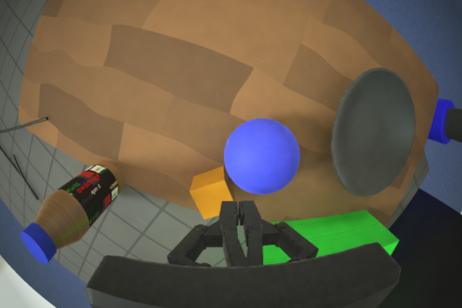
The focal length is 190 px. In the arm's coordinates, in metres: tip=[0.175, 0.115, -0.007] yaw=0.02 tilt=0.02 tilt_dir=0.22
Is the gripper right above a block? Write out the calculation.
Block: pixel (211, 191)
Spot straight below the gripper: (231, 167)
Error right in the picture ≈ -0.019 m
Error up in the picture ≈ -0.011 m
Picture right, in the arm's axes = (cos(yaw), sin(yaw)) = (cos(0.02), sin(0.02)) = (1.000, 0.020)
Picture up, in the arm's axes = (-sin(yaw), cos(yaw)) = (-0.020, 1.000)
Move = error right * picture right + error up * picture up = -0.019 * (1.000, 0.020) + (-0.011) * (-0.020, 1.000) = (-0.019, -0.011) m
Goal = tip + move = (0.175, 0.115) + (-0.019, -0.011) = (0.156, 0.104) m
Length of the move = sqrt((-0.019)^2 + (-0.011)^2) = 0.022 m
Lined up (within 0.02 m)? 0.022 >= 0.02, so no
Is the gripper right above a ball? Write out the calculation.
Ball: pixel (262, 156)
Spot straight below the gripper: (231, 167)
Error right in the picture ≈ 0.018 m
Error up in the picture ≈ 0.033 m
Picture right, in the arm's axes = (cos(yaw), sin(yaw)) = (cos(0.02), sin(0.02)) = (1.000, 0.020)
Picture up, in the arm's axes = (-sin(yaw), cos(yaw)) = (-0.020, 1.000)
Move = error right * picture right + error up * picture up = 0.018 * (1.000, 0.020) + 0.033 * (-0.020, 1.000) = (0.017, 0.033) m
Goal = tip + move = (0.175, 0.115) + (0.017, 0.033) = (0.192, 0.148) m
Length of the move = sqrt(0.017^2 + 0.033^2) = 0.037 m
Lined up (within 0.02 m)? 0.037 >= 0.02, so no
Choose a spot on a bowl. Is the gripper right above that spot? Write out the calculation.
Bowl: pixel (373, 132)
Spot straight below the gripper: (231, 167)
Error right in the picture ≈ 0.186 m
Error up in the picture ≈ 0.040 m
Picture right, in the arm's axes = (cos(yaw), sin(yaw)) = (cos(0.02), sin(0.02)) = (1.000, 0.020)
Picture up, in the arm's axes = (-sin(yaw), cos(yaw)) = (-0.020, 1.000)
Move = error right * picture right + error up * picture up = 0.186 * (1.000, 0.020) + 0.040 * (-0.020, 1.000) = (0.185, 0.044) m
Goal = tip + move = (0.175, 0.115) + (0.185, 0.044) = (0.360, 0.159) m
Length of the move = sqrt(0.185^2 + 0.044^2) = 0.190 m
Lined up (within 0.02 m)? 0.190 >= 0.02, so no
